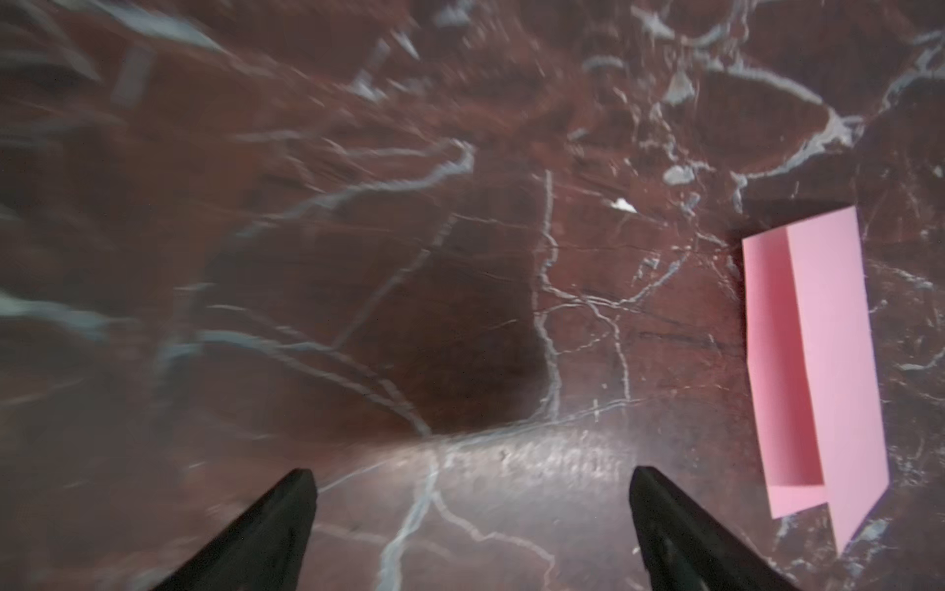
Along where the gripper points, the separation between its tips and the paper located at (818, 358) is 6 cm.
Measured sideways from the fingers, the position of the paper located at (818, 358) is 15 cm to the right.
